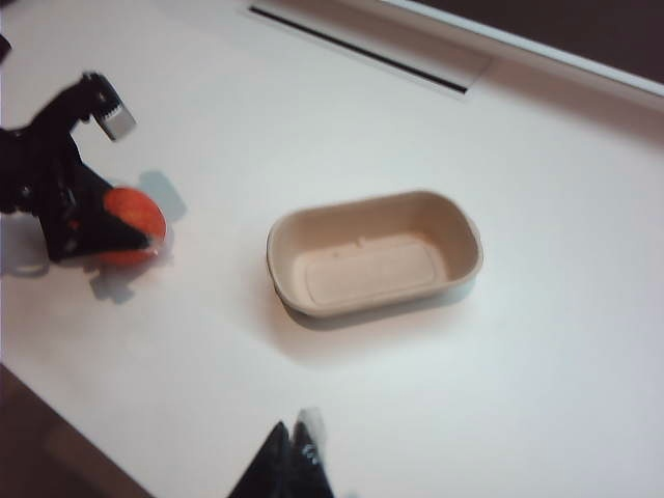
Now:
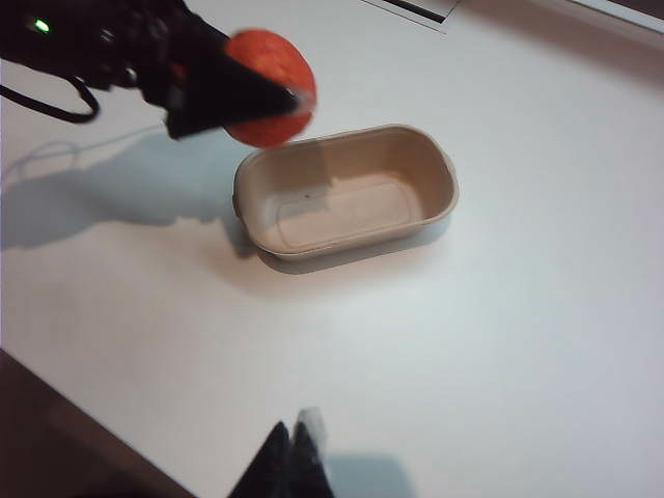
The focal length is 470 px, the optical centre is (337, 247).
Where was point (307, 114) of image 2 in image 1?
moved
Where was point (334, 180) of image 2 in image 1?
[361, 240]
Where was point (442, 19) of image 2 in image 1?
[465, 89]
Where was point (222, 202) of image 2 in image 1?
[254, 259]
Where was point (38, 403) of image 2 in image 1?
[70, 451]
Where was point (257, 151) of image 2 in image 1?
[290, 212]
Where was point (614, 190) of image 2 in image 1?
[639, 256]
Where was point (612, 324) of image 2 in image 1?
[640, 392]
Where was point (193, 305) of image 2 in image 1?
[223, 359]
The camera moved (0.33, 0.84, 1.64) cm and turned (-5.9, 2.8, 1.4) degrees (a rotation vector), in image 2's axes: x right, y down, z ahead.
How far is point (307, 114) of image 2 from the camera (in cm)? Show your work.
Match in image 1: it moved, so can't triangulate
Depth ~ 31.5 cm
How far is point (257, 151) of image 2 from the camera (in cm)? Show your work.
Match in image 1: (290, 212)
Lens distortion: small
With the camera's turn undone = (290, 212) rotated by (5.9, -2.8, -1.4) degrees = (264, 164)
Shift in y = 164 - 151 = 13 px
Pixels from centre = 164 - 247 = -83 px
Depth = (focal length * move down - pixels from centre * move ahead) / shift = (470 * 0.84 - (-83) * 1.64) / 13 = (394.8 - (-136.12)) / 13 = 530.92 / 13 = 40.8 cm
